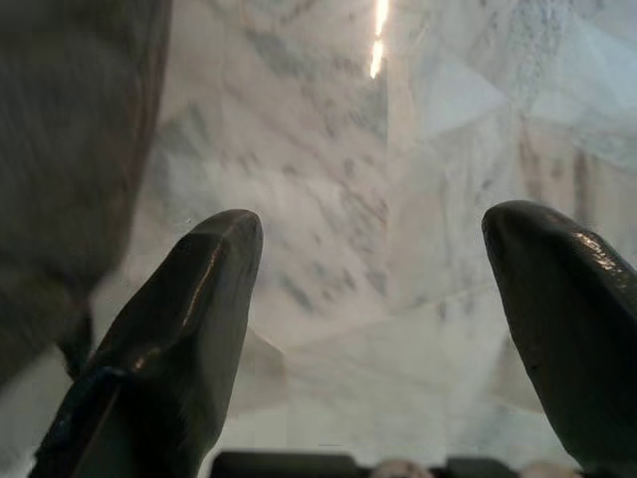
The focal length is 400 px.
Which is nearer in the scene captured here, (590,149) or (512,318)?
(512,318)

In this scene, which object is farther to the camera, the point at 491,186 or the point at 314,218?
the point at 491,186

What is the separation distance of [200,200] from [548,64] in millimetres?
806

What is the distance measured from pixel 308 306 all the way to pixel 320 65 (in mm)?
412

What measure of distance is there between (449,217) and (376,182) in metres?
0.171

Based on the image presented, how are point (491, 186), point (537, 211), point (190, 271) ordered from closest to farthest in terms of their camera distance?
1. point (190, 271)
2. point (537, 211)
3. point (491, 186)

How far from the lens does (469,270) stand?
787 millimetres

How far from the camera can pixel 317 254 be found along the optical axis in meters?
0.670

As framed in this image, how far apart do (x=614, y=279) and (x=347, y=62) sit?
71.8cm

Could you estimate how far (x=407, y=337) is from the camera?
0.745m

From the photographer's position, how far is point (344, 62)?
27.87 inches

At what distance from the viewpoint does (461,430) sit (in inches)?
31.69

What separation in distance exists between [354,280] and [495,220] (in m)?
0.603

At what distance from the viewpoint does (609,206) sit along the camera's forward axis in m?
0.919

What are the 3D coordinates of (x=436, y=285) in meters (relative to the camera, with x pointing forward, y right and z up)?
(0.761, 0.226, -0.098)

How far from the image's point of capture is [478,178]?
80.4cm

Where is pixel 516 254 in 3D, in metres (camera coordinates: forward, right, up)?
(0.083, 0.042, -0.004)

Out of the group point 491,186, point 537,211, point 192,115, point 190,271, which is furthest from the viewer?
point 491,186

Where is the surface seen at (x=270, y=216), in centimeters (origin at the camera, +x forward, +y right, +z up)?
(64.2, -7.6, 2.8)

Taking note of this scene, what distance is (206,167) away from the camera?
0.607m

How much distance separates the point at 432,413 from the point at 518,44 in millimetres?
792

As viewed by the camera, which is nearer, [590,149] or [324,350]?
[324,350]

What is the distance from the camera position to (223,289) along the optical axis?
67 millimetres
